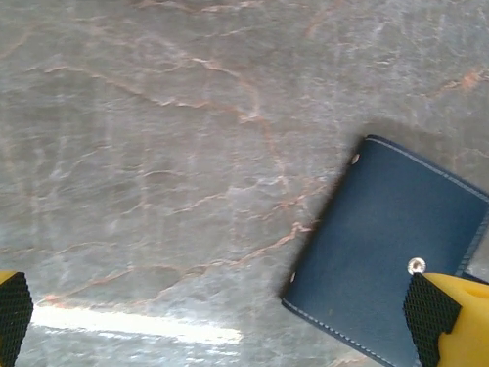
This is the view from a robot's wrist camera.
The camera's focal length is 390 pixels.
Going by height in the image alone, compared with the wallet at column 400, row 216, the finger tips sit lower.
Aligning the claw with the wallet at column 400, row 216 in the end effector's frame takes 9.6 centimetres to the right and 4.8 centimetres down.
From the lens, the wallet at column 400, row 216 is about 20.1 centimetres away.
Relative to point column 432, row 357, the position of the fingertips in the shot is higher.
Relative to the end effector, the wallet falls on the right.
